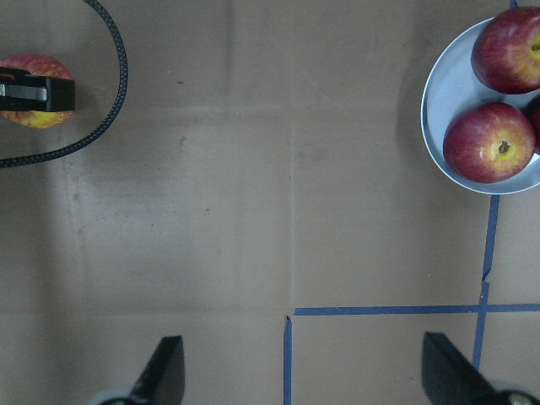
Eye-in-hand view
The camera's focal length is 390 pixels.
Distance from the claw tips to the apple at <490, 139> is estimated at 30 centimeters.
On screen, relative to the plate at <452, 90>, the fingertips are lower.
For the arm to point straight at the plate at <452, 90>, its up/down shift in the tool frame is 15 centimeters up.
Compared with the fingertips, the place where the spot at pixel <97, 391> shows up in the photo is lower.
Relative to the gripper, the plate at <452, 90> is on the right.
